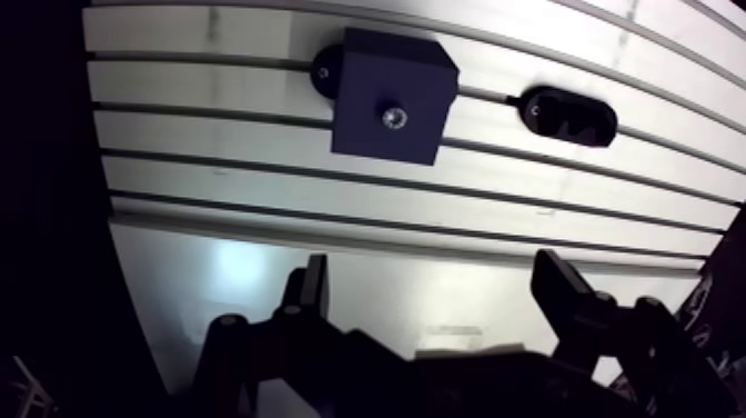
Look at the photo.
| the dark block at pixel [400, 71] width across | 7.3 centimetres. |
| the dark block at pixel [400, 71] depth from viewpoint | 25.8 centimetres. |
